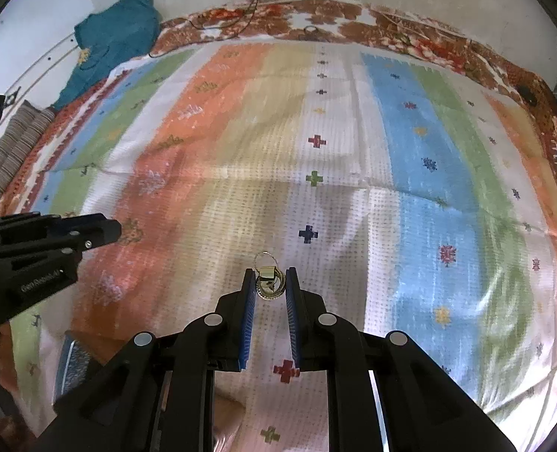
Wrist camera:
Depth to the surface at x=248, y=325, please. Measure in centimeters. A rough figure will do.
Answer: Looks like 8 cm.
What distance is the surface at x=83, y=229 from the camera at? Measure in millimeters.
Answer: Approximately 113 mm.
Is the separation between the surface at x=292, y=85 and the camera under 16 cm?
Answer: No
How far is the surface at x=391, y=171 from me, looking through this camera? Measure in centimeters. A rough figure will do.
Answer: 22 cm, roughly.
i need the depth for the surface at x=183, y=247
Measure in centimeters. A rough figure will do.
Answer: The surface at x=183, y=247 sits about 20 cm away.
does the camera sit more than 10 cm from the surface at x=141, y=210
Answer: Yes
